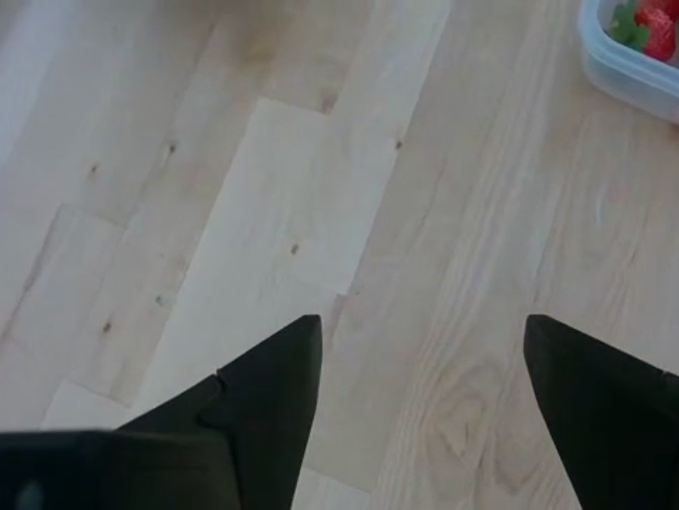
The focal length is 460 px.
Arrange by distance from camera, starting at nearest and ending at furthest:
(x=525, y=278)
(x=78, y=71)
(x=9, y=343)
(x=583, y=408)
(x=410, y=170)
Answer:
(x=583, y=408)
(x=525, y=278)
(x=410, y=170)
(x=9, y=343)
(x=78, y=71)

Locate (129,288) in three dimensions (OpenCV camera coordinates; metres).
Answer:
(-0.121, 0.019, 0.278)

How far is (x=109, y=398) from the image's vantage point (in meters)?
0.27

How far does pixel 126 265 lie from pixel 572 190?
25.8cm

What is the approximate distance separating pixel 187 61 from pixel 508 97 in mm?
199

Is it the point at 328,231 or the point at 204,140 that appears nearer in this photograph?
the point at 328,231

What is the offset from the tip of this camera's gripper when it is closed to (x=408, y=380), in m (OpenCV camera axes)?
(0.015, 0.046, 0.131)

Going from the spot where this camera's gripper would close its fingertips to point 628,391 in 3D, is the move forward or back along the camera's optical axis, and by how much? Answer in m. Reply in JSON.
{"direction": "back", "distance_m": 0.044}

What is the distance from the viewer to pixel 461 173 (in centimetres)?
25.3

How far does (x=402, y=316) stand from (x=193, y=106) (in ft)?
0.59

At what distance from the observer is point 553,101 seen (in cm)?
25.0

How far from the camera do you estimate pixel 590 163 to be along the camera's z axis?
0.24 m

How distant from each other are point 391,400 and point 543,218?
0.13 m

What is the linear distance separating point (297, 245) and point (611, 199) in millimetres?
175

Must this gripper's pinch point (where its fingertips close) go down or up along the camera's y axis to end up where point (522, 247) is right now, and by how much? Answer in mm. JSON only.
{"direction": "up", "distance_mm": 24}

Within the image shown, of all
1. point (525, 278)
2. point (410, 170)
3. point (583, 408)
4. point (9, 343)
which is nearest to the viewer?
point (583, 408)

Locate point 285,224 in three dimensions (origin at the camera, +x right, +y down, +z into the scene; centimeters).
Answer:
(-3.0, -1.7, 26.7)

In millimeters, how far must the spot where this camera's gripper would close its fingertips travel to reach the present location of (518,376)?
147

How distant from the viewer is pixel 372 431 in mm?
238

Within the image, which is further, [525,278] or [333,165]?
[333,165]

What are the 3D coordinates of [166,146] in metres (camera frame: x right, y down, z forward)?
(-0.104, -0.066, 0.290)

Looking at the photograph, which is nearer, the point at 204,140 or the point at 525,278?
the point at 525,278

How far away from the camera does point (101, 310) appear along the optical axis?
0.913ft

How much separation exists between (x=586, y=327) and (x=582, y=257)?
0.04m

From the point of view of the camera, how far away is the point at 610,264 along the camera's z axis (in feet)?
0.75

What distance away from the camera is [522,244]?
240 millimetres

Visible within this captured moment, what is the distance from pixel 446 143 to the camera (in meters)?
0.26
